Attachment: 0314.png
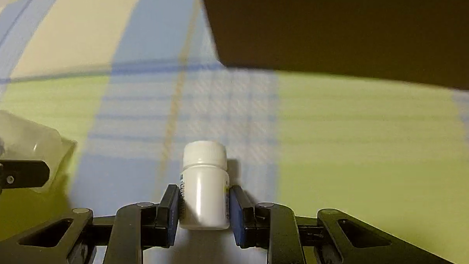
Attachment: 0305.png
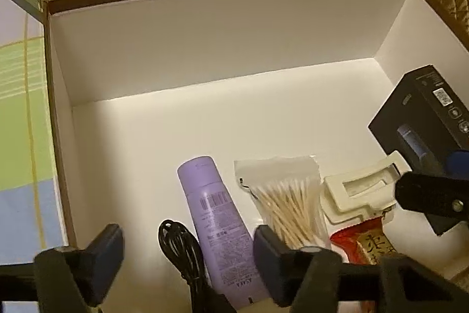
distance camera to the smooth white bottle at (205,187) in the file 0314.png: 13.3 cm
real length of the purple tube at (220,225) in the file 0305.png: 11.3 cm
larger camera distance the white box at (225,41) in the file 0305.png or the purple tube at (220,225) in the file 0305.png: the white box
